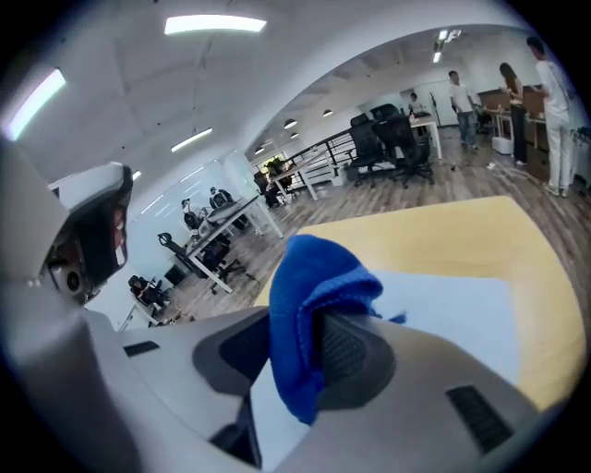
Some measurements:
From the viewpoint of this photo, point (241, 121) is 351.8 cm away.
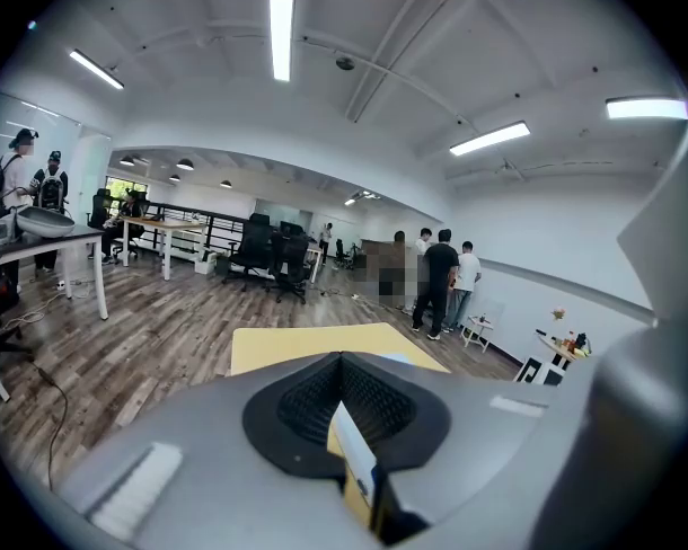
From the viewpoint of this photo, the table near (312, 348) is 46.0 cm away.
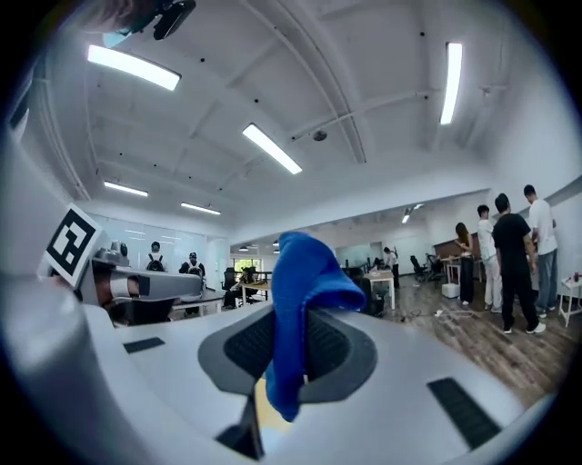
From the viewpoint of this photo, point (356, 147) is 265.2 cm away.
